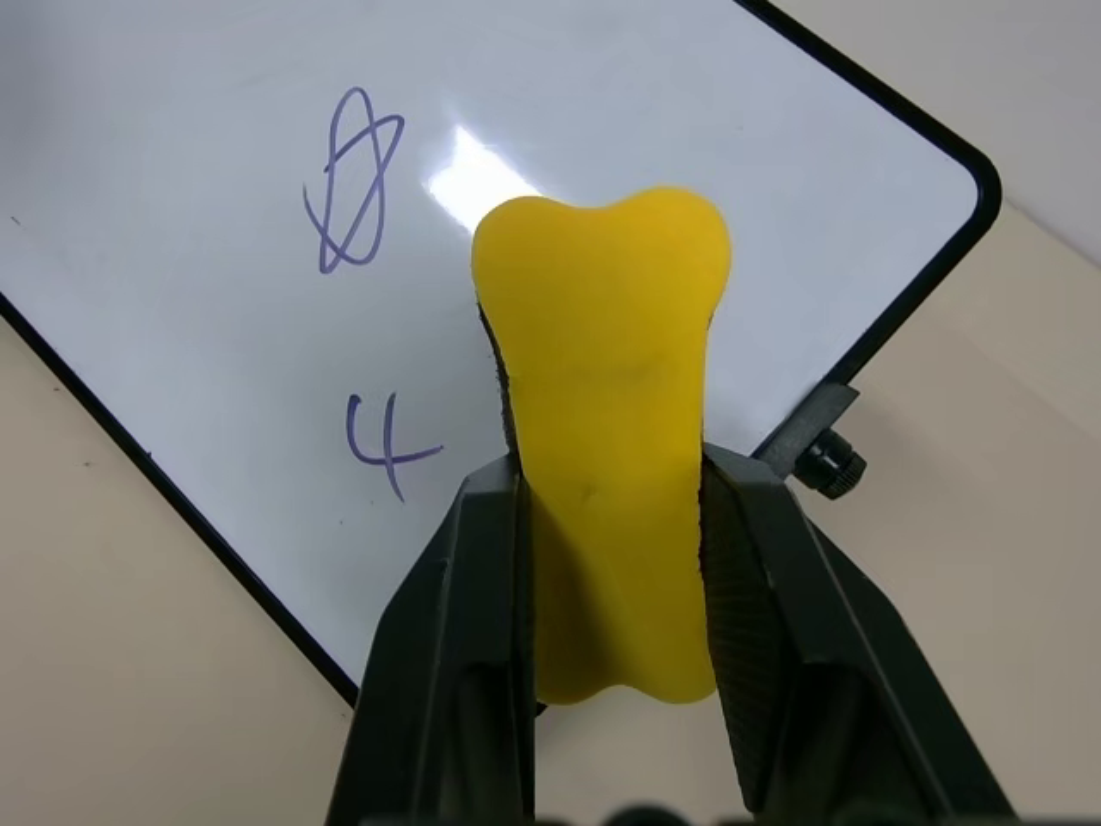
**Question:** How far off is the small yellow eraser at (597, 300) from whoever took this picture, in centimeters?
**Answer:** 8.6 centimeters

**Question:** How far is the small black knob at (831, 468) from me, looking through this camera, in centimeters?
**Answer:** 14.8 centimeters

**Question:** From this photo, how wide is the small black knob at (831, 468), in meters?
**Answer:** 0.013 meters

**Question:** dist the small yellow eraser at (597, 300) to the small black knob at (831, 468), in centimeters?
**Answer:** 8.8 centimeters

